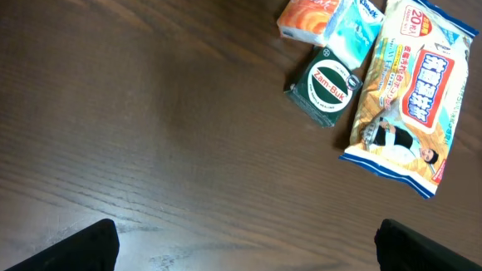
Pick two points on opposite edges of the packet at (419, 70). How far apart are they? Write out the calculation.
Physical size ≈ 21.8 cm
Edges: (388, 177), (438, 8)
Size in pixels = √((438 - 388)² + (177 - 8)²) = 176 px
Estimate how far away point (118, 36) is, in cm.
25.3
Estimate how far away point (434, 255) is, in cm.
6.7
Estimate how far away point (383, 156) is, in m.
0.289
